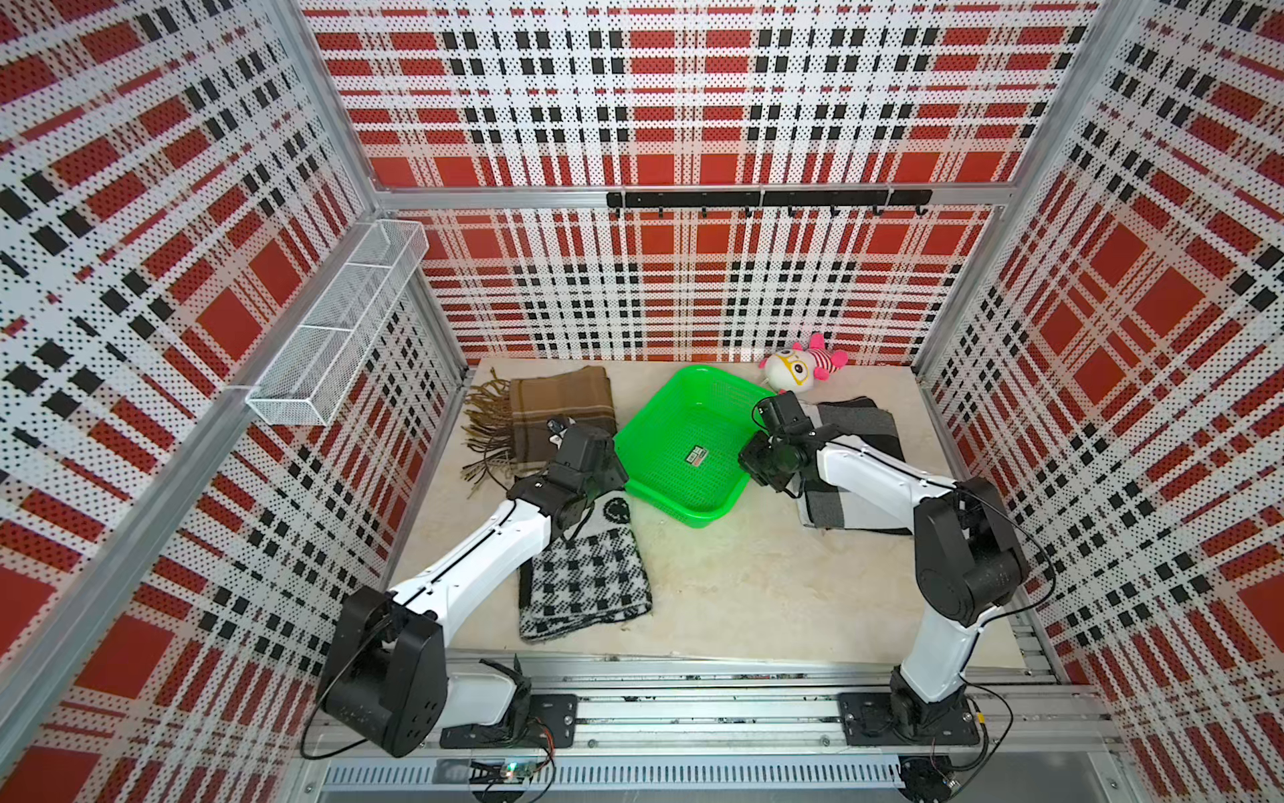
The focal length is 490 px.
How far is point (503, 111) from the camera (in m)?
0.82
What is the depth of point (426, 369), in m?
1.14
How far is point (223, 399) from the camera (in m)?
0.61
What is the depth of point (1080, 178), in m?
0.80
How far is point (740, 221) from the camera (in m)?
0.98
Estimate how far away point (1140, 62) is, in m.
0.70
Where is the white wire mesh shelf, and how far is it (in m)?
(303, 384), 0.695 m
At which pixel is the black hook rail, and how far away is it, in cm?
(703, 199), 89.4 cm
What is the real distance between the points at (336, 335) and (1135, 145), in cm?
121.7
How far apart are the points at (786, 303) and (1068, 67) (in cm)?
59.9
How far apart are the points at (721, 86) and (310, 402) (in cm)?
76.3
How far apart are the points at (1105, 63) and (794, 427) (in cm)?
72.6
